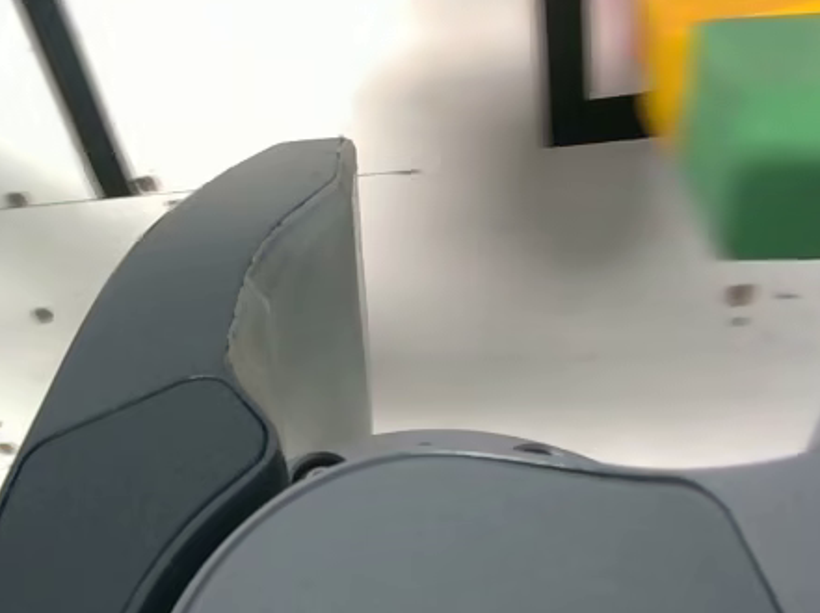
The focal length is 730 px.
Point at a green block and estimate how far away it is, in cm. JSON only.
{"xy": [811, 151], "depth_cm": 13.4}
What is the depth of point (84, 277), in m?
0.344
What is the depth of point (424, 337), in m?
0.334
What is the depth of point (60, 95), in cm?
29.3
